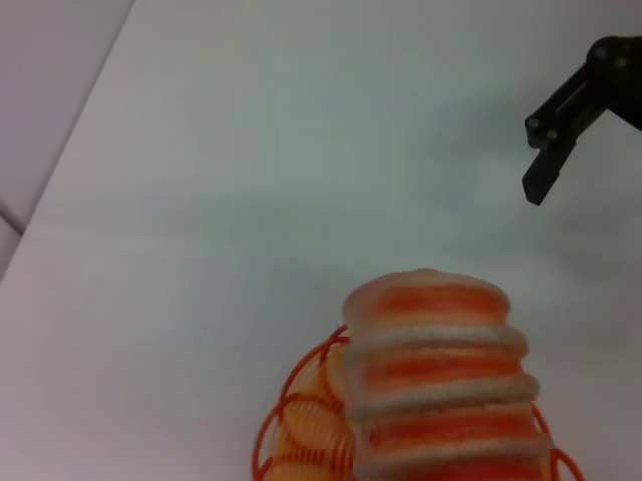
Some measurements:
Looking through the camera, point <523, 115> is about 41.5 cm away.
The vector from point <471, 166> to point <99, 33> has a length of 32.7 cm.
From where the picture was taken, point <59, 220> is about 43.4 cm away.
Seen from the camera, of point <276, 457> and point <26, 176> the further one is point <26, 176>.
